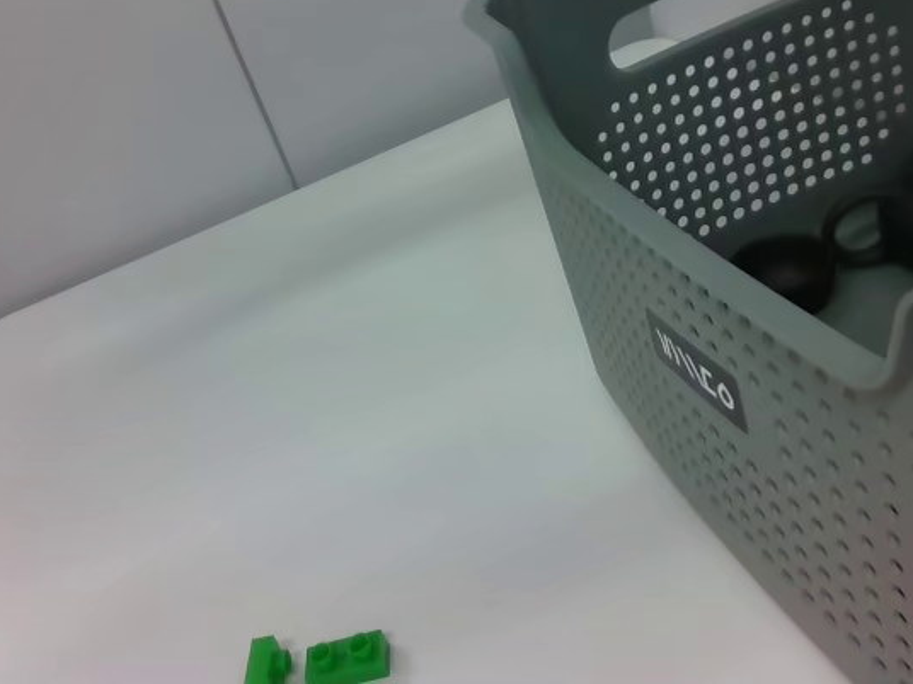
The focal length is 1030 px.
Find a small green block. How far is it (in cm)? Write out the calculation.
Pixel: (355, 659)
Edge pixels: (307, 657), (389, 657)
Size in pixels = 389 − 307 = 82 px
Actual size ≈ 3.4 cm
Depth = focal length × actual size / size in pixels = 1030 × 3.4 / 82 = 42.7 cm
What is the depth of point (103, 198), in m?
0.792
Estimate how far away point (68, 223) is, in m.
0.791
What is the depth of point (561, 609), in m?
0.397
